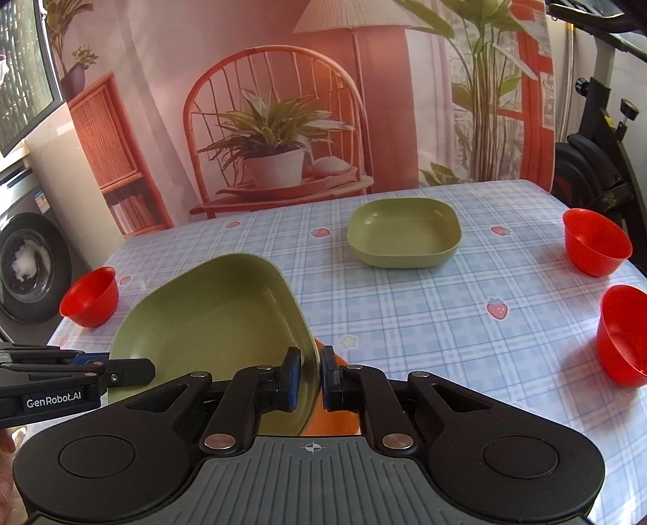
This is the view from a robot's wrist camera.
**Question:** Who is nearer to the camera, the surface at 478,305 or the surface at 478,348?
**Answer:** The surface at 478,348

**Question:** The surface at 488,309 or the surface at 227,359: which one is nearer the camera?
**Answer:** The surface at 227,359

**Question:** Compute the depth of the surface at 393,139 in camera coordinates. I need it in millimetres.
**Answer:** 615 mm

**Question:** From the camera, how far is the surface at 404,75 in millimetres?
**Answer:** 507 mm

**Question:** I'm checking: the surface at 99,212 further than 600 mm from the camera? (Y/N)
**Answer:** Y

